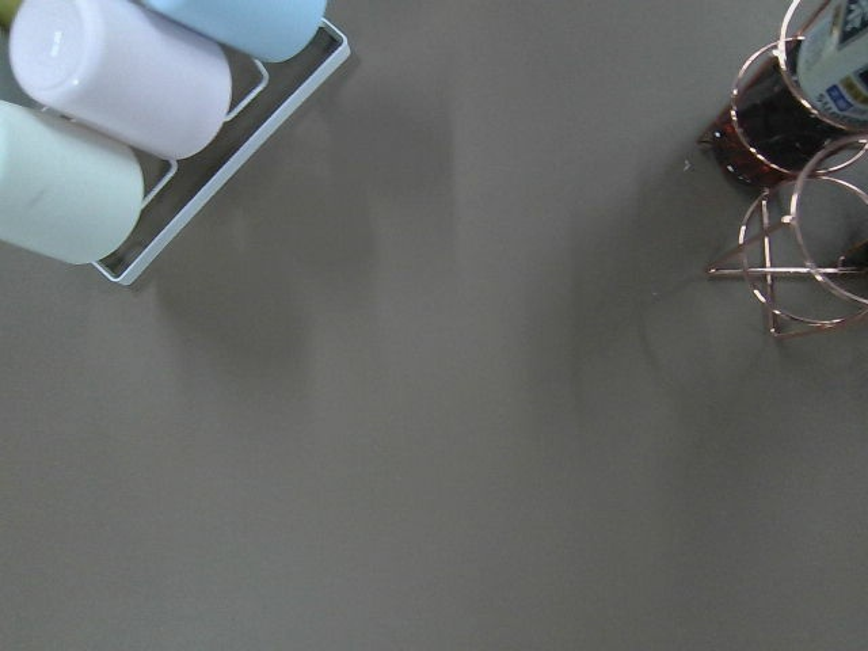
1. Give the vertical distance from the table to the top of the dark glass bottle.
10.0 cm
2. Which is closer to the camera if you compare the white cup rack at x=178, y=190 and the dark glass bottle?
The dark glass bottle
